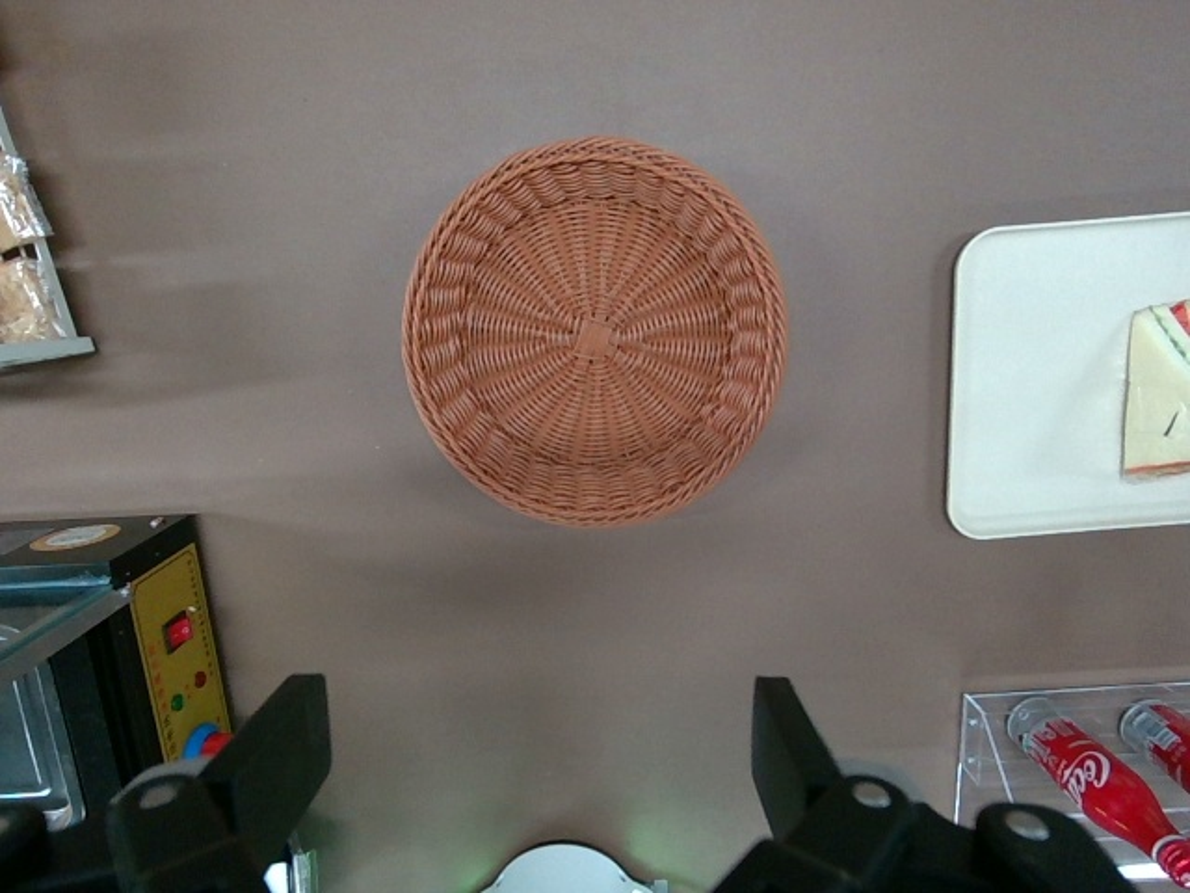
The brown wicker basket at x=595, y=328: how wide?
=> about 288 millimetres
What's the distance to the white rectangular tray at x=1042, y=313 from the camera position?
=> about 596 millimetres
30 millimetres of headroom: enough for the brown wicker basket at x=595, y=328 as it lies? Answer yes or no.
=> no
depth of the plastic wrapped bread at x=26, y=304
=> about 574 millimetres
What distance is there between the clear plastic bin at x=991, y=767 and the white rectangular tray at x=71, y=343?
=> about 912 millimetres
